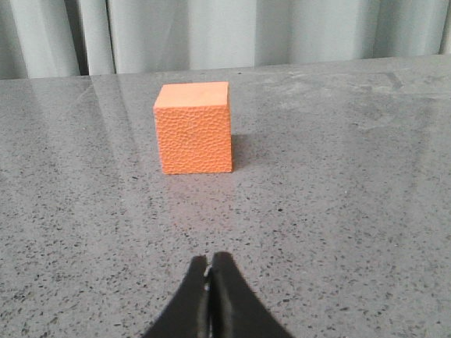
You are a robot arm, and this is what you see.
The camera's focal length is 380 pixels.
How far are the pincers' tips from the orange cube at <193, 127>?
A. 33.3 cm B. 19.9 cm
B.
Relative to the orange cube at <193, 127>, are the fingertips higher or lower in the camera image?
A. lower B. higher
A.
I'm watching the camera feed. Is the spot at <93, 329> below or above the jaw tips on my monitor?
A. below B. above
A.
